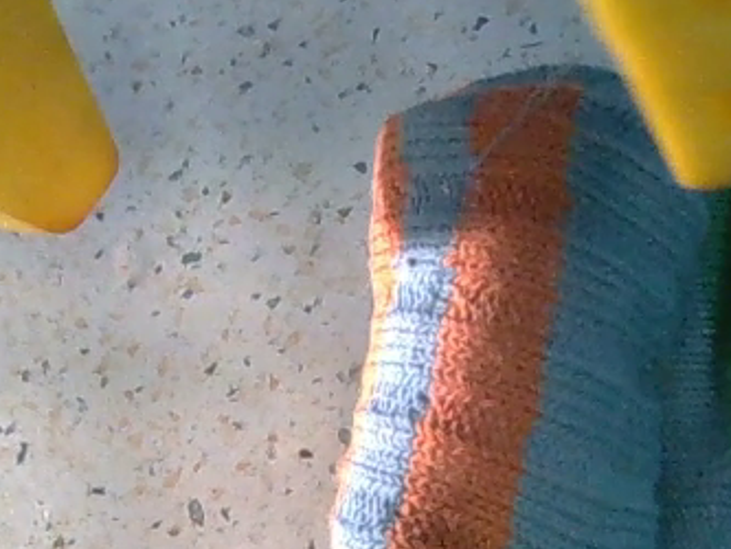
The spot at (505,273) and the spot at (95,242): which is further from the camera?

the spot at (95,242)

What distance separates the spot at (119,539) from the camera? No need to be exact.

14 cm

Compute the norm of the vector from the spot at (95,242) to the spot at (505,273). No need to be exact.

11 cm

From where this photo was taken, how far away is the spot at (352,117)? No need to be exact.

16 cm

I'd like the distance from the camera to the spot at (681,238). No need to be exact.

9 cm

